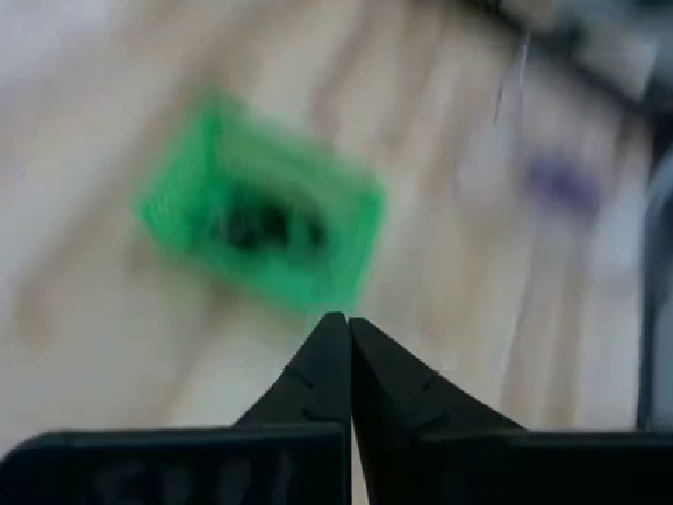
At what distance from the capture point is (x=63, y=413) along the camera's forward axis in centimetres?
28.2

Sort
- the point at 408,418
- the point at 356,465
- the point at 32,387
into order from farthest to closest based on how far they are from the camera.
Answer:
the point at 356,465 > the point at 32,387 > the point at 408,418

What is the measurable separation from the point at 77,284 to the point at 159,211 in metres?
0.08

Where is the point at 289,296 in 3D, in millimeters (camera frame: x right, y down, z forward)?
(-37, 34, 351)

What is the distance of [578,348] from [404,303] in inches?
6.91

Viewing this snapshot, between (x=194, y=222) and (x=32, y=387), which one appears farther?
(x=194, y=222)

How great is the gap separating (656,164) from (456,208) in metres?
0.32

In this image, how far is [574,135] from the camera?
0.53m

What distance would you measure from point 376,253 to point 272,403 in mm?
322

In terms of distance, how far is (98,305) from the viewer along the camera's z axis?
1.037 ft

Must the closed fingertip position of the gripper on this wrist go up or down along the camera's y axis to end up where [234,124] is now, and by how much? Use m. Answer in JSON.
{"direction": "up", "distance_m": 0.120}

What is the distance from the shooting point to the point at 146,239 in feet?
1.14

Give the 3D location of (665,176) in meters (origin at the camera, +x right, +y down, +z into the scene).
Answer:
(0.389, -0.091, 0.557)

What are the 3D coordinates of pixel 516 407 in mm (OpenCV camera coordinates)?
(147, 127, 379)

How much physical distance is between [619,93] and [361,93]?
384 mm

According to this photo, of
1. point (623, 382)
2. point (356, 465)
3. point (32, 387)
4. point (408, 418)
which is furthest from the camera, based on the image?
point (623, 382)

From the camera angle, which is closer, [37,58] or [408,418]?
[408,418]

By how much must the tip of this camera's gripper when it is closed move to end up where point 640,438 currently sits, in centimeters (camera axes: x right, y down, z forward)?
(2.1, -0.5, -7.2)

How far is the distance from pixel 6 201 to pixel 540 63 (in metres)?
0.58

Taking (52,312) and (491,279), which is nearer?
(52,312)

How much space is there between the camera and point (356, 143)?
417 millimetres

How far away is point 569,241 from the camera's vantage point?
464mm

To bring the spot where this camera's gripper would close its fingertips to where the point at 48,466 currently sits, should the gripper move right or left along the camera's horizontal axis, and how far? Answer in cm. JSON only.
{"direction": "left", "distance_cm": 2.7}

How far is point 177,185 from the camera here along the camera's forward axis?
1.094 feet

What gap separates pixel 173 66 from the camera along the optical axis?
422mm

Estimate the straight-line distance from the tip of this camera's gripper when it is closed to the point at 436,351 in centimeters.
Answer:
27.8

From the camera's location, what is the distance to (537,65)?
565 millimetres
